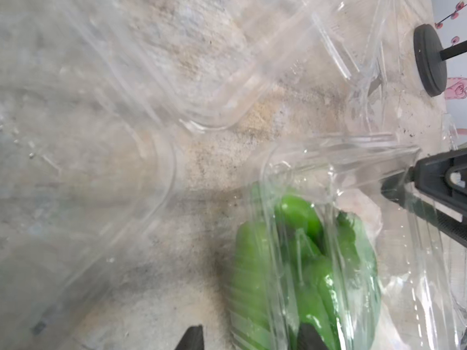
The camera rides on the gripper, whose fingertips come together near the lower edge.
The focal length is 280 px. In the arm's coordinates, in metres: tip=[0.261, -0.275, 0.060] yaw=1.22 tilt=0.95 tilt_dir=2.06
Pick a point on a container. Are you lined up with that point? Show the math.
Container: pixel (17, 157)
Where the gripper would land if it went straight down: (180, 314)
Gap right in the image ≈ -0.067 m
Gap up in the image ≈ 0.060 m
Image right, in the arm's axes = (cos(yaw), sin(yaw)) = (cos(1.22), sin(1.22)) = (0.344, 0.939)
Image up, in the arm's axes = (-sin(yaw), cos(yaw)) = (-0.939, 0.344)
Move = gap right * image right + gap up * image up = -0.067 * (0.344, 0.939) + 0.060 * (-0.939, 0.344) = (-0.079, -0.042) m
New position = tip + move = (0.261, -0.275) + (-0.079, -0.042) = (0.182, -0.317) m
Distance to move = sqrt((-0.079)^2 + (-0.042)^2) = 0.089 m
Lined up (within 0.02 m)? 0.089 >= 0.02, so no
